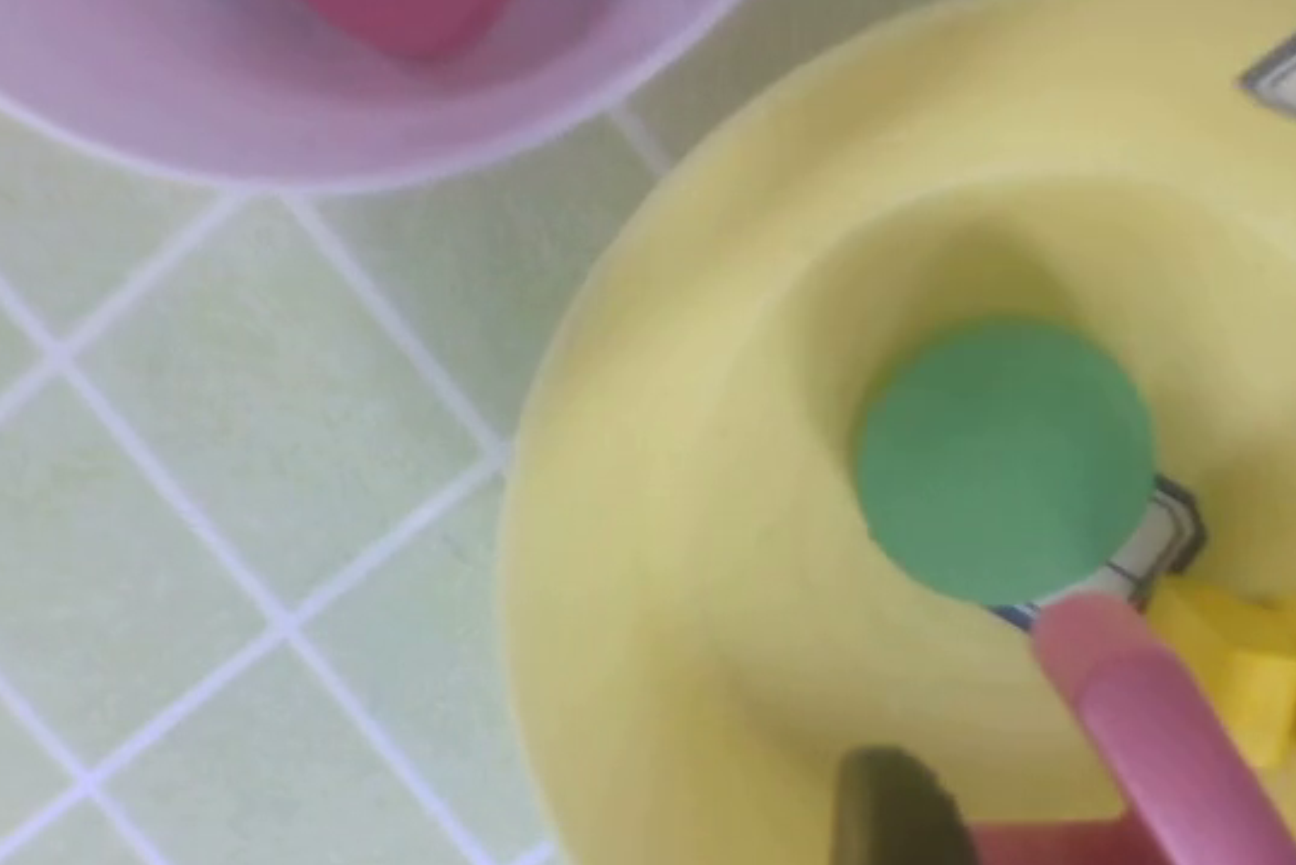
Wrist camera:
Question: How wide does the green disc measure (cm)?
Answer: Something like 3.7 cm.

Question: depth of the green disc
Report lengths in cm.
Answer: The camera is 18.1 cm from the green disc.

